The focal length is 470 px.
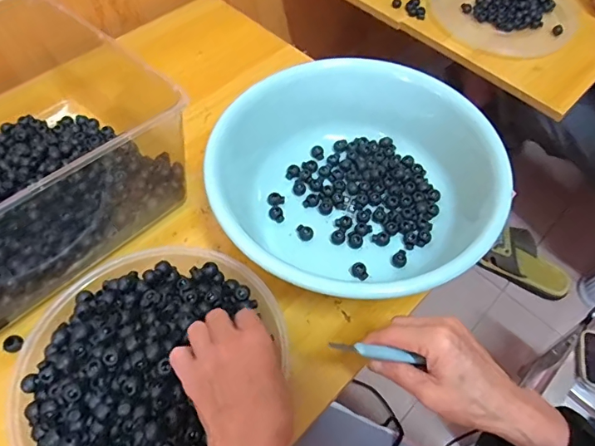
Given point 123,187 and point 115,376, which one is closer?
point 115,376

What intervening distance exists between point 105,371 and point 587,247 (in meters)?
1.247

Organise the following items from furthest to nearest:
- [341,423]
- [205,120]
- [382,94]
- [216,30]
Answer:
[216,30] > [205,120] > [382,94] > [341,423]

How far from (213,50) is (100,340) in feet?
1.499

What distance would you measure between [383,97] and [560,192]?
859mm

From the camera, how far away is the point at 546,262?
103.5 centimetres

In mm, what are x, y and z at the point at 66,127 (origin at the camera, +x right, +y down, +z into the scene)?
(-290, -122, 613)

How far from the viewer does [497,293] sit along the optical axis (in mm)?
1030

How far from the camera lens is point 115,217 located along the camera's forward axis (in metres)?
0.513

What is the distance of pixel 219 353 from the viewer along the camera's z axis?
352mm

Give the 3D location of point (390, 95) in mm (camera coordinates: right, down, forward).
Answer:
(114, -155, 553)

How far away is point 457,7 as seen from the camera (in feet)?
2.476

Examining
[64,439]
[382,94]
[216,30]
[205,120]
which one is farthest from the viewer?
[216,30]

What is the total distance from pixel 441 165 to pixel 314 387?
29.6 cm

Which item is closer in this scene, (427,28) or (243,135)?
(243,135)

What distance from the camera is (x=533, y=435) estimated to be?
1.075 feet

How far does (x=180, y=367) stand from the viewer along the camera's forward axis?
1.203 feet

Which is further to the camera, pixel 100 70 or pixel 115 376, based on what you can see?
pixel 100 70

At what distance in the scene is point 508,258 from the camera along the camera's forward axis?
39.66 inches

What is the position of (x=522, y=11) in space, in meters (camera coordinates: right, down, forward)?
(0.368, -0.347, 0.726)

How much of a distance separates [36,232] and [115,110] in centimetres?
21.8

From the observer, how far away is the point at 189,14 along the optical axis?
762mm

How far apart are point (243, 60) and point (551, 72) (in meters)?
0.467
